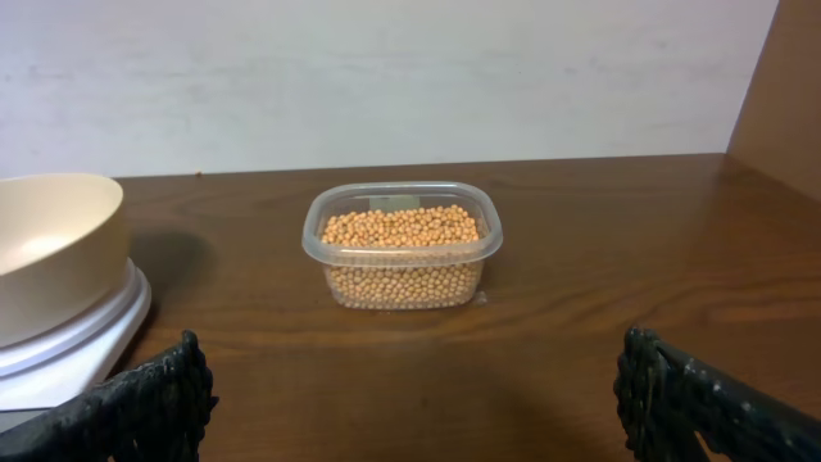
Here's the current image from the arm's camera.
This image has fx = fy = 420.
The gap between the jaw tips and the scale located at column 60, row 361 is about 303 mm.
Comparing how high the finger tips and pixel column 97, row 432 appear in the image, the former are higher.
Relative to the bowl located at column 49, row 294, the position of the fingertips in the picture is lower.
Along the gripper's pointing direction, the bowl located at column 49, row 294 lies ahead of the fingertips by 144 mm.
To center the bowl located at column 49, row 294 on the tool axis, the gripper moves 225 mm left and 74 mm down.
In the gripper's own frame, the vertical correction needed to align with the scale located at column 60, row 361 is 127 mm down.
